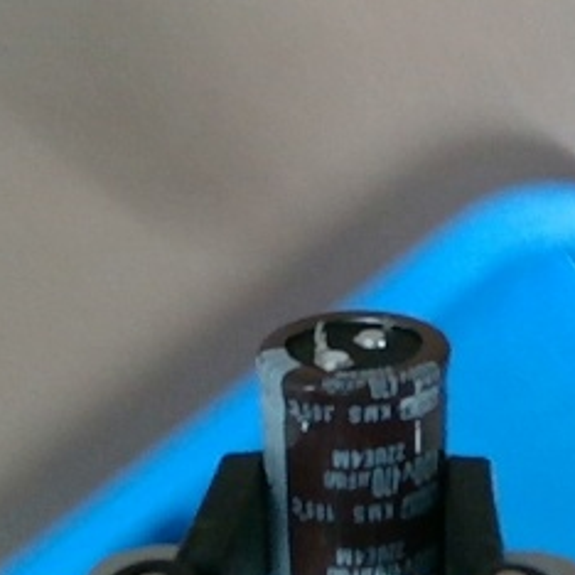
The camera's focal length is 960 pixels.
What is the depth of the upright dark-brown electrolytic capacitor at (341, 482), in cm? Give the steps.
Real size: about 2.7 cm
Endpoints: (269, 482), (443, 482)
Apparent size = 443 - 269 = 174 px
Depth = focal length * real size / apparent size = 960 * 2.7 / 174 = 14.9 cm
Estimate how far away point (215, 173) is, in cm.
26.2
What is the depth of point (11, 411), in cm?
27.9
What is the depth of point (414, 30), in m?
0.25
